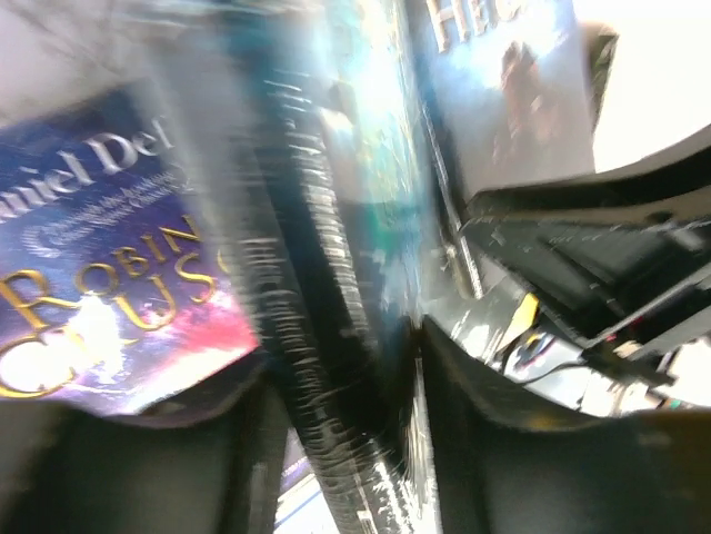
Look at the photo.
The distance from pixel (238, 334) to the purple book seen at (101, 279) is 3 inches.
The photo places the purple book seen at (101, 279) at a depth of 7 inches.
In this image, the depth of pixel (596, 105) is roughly 13 inches.
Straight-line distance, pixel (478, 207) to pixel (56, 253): 7 inches.
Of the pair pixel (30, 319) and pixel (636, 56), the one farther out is pixel (636, 56).
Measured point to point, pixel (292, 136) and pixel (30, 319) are 6 inches apart.
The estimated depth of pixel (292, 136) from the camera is 3 inches.
